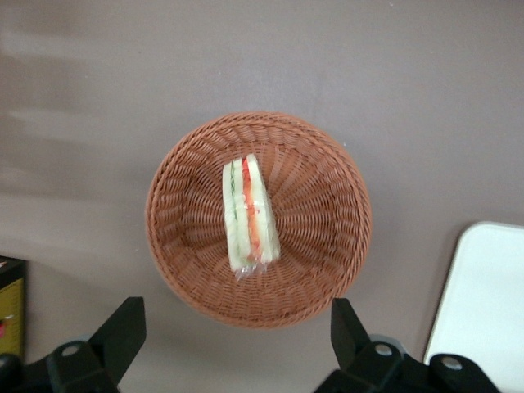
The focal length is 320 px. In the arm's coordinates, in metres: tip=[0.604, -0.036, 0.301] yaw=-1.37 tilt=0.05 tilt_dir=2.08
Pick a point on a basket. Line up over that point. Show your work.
Basket: at (317, 192)
Going straight down, the gripper lands at: (260, 214)
Gap right in the image: about 0.075 m
Gap up in the image: about 0.011 m
Image right, in the arm's axes = (cos(yaw), sin(yaw)) = (cos(-1.37), sin(-1.37)) = (0.199, -0.980)
Image up, in the arm's axes = (-sin(yaw), cos(yaw)) = (0.980, 0.199)
Move = gap right * image right + gap up * image up = 0.075 * (0.199, -0.980) + 0.011 * (0.980, 0.199) = (0.026, -0.071) m
Target = tip + move = (0.604, -0.036) + (0.026, -0.071) = (0.630, -0.107) m
Length of the move = sqrt(0.026^2 + (-0.071)^2) = 0.076 m
Lined up to begin with (within 0.02 m)? 0.076 >= 0.02, so no
